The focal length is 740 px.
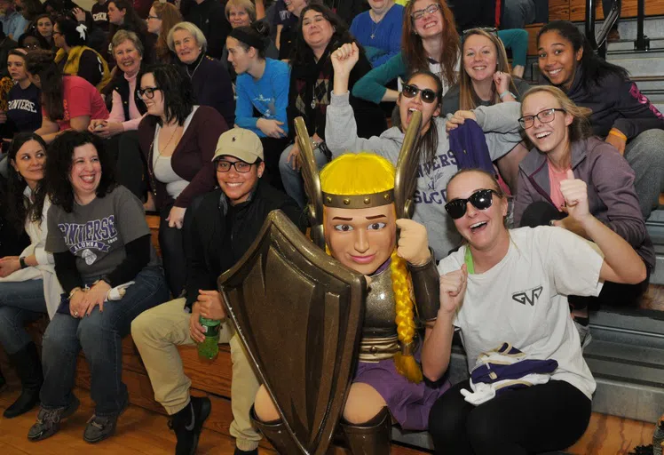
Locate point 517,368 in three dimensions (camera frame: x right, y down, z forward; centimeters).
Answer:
(54, 41, 217)

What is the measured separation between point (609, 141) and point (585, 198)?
3.47 ft

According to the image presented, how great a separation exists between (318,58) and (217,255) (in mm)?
1220

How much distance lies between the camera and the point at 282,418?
7.14 feet

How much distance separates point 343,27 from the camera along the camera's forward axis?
12.1 ft

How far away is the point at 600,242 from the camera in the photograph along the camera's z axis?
2072 millimetres

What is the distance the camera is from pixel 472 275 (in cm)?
231

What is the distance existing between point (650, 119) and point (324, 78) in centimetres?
150

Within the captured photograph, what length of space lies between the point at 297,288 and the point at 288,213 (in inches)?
37.3

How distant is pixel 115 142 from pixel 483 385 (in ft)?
10.8

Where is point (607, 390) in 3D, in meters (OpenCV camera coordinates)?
(0.92, 0.54, 2.47)

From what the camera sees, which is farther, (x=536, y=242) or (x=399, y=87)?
(x=399, y=87)

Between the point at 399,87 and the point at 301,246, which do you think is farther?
the point at 399,87

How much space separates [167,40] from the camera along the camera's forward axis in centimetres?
485

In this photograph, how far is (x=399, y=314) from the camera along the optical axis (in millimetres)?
2270

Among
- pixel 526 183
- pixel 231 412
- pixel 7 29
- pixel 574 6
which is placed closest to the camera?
pixel 526 183

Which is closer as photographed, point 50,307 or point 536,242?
point 536,242

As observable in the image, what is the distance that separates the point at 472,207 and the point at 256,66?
2.23 m

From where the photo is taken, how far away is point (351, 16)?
4.91m

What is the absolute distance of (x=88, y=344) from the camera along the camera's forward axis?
338 cm

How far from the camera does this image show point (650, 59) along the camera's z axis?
4.31m

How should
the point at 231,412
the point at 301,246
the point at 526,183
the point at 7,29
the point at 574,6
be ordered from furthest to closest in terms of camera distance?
1. the point at 7,29
2. the point at 574,6
3. the point at 231,412
4. the point at 526,183
5. the point at 301,246

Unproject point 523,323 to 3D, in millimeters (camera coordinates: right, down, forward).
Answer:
(571, 285, 2213)
